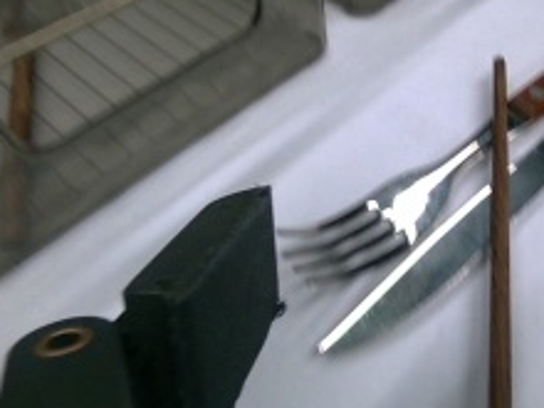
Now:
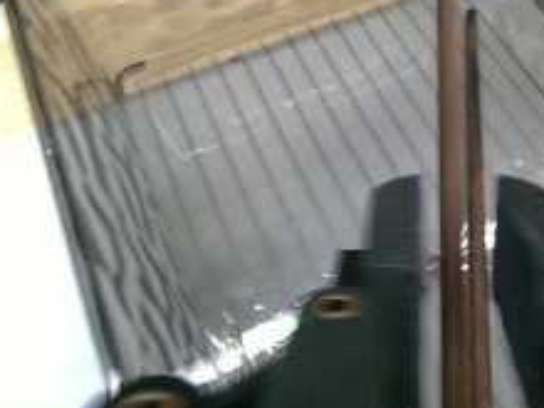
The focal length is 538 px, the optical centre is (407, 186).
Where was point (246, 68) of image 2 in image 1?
out of view
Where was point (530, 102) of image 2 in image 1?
out of view
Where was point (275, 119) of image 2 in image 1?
out of view
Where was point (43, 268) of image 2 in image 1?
out of view
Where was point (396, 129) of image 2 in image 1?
out of view
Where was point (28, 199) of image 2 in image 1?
out of view
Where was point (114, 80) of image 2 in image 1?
out of view
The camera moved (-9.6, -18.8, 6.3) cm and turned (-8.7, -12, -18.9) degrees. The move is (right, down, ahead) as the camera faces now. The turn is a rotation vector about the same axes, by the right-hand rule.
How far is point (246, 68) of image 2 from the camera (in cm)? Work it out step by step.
Match in image 1: out of view, so can't triangulate
Estimated depth ≈ 21.4 cm
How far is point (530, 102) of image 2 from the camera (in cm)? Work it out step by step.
Match in image 1: out of view, so can't triangulate
Estimated depth ≈ 21.1 cm
